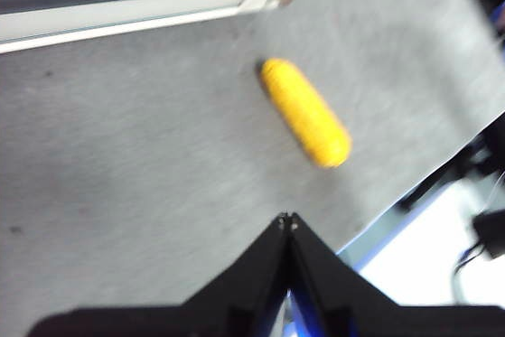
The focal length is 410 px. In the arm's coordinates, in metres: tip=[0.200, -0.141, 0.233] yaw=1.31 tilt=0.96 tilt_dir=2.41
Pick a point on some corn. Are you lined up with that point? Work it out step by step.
Corn: at (323, 138)
Where the gripper would land if it went straight down: (116, 306)
Gap right in the picture ≈ 0.172 m
Gap up in the picture ≈ 0.168 m
Picture right, in the arm's axes = (cos(yaw), sin(yaw)) = (cos(1.31), sin(1.31)) = (0.258, 0.966)
Picture up, in the arm's axes = (-sin(yaw), cos(yaw)) = (-0.966, 0.258)
Move = gap right * picture right + gap up * picture up = 0.172 * (0.258, 0.966) + 0.168 * (-0.966, 0.258) = (-0.118, 0.209) m
New position = tip + move = (0.200, -0.141) + (-0.118, 0.209) = (0.082, 0.068) m
Length of the move = sqrt((-0.118)^2 + 0.209^2) = 0.240 m
Lined up (within 0.02 m)? 0.240 >= 0.02, so no
